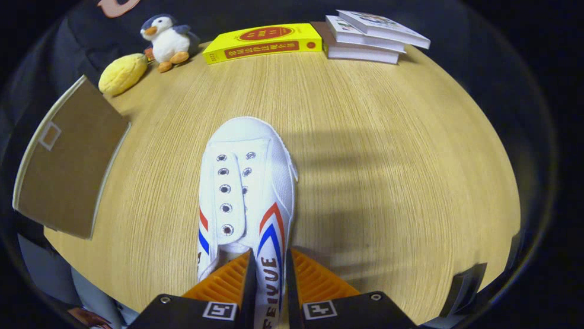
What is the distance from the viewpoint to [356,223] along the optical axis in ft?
0.559

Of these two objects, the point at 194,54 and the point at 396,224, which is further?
the point at 194,54

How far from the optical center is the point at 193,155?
22.8cm

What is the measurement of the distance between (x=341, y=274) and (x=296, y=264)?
6.2 cm

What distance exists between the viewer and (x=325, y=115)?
0.245 meters

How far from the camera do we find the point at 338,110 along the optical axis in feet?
0.814

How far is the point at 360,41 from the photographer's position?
11.34 inches

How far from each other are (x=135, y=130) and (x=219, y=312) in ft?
1.229

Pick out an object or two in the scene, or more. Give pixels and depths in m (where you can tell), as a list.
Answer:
- white canvas shoe (246, 184): 0.151 m
- yellow bun-shaped toy (121, 73): 0.325 m
- storage box (68, 166)
- plush penguin (168, 40)
- yellow book (264, 43): 0.328 m
- wooden table (388, 148): 0.211 m

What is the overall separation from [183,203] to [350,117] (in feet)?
0.781

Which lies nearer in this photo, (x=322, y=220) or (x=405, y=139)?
(x=322, y=220)

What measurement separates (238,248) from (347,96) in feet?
0.849

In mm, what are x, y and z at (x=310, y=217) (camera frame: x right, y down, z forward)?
(19, 56, 177)

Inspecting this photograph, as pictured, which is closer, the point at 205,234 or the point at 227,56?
the point at 205,234

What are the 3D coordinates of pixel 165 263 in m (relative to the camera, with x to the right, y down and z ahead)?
(-0.137, 0.125, 0.154)

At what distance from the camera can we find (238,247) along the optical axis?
0.130 meters

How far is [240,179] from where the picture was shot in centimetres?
15.3

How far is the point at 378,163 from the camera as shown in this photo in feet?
0.665
